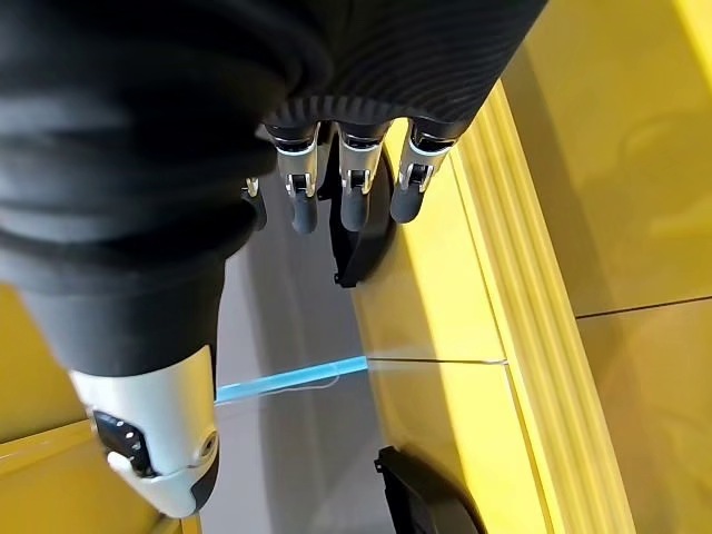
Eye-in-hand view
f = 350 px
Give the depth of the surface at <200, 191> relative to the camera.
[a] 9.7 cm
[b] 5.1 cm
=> [b] 5.1 cm
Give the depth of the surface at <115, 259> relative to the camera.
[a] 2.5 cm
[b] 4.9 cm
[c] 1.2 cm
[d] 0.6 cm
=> [b] 4.9 cm
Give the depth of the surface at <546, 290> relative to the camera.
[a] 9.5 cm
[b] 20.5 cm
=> [b] 20.5 cm
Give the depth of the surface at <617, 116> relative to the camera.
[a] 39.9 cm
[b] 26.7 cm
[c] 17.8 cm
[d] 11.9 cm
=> [a] 39.9 cm
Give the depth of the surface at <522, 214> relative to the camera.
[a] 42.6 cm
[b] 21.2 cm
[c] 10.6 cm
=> [b] 21.2 cm
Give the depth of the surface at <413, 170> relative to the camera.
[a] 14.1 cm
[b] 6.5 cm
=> [a] 14.1 cm
